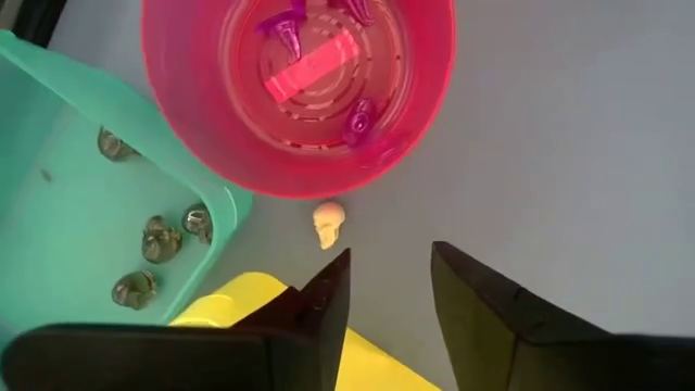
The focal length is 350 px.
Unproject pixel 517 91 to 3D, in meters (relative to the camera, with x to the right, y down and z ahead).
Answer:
(0.081, -0.052, 0.169)

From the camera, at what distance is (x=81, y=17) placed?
0.174m

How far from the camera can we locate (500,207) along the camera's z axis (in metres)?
0.181

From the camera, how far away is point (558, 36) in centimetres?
16.3

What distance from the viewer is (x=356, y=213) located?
0.186 m

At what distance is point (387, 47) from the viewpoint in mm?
165

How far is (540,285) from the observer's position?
0.188 metres

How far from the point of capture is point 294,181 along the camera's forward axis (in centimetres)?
15.0

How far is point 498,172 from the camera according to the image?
0.177 m

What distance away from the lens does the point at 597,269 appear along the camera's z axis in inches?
7.26

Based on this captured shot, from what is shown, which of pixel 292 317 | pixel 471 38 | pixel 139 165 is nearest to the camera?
pixel 292 317

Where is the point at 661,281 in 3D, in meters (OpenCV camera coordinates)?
(0.164, 0.044, 0.184)

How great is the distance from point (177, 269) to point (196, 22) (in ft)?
0.424

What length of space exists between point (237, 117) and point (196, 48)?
0.112 ft

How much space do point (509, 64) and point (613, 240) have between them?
106mm

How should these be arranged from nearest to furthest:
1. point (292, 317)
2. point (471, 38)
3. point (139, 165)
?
point (292, 317), point (471, 38), point (139, 165)

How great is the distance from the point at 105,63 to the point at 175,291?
127 mm

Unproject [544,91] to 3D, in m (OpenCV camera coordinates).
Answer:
(0.094, -0.052, 0.168)

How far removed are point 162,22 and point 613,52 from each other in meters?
0.198

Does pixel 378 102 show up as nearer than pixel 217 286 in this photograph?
Yes

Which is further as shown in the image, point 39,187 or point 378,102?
point 39,187

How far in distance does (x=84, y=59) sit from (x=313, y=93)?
12.0 centimetres
